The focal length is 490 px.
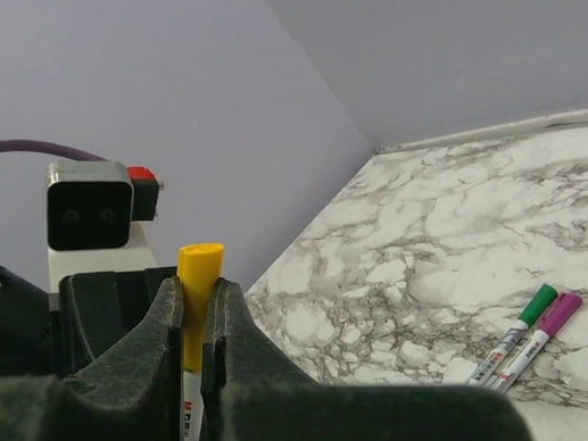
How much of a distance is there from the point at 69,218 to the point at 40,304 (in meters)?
0.085

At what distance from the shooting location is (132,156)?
29.66 inches

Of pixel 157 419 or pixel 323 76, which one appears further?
pixel 323 76

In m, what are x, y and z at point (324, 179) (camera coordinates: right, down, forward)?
(0.053, -0.076, 0.929)

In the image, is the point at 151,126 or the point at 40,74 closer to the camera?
the point at 40,74

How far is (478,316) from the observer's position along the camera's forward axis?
470 mm

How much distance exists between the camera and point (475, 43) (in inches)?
26.36

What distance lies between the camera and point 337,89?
0.918 metres

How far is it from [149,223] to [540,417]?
1.929 ft

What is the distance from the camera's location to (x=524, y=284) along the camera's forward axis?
468 millimetres

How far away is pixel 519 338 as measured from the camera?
42.2 centimetres

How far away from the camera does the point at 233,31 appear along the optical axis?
83.6 centimetres

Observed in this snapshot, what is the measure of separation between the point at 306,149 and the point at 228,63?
207 millimetres

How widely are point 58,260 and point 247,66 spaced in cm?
68.0

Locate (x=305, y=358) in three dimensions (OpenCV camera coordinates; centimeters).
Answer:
(1.2, 16.0, 57.5)

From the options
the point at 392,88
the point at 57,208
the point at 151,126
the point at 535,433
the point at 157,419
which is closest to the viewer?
the point at 157,419

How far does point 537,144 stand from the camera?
24.84 inches

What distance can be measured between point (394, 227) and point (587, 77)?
0.901 ft

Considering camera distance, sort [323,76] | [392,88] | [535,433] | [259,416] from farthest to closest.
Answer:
[323,76]
[392,88]
[535,433]
[259,416]

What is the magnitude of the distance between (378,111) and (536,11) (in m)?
0.331

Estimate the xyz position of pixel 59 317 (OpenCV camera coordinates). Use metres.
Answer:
(-0.111, 0.046, 0.220)

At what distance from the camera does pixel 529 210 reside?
544mm
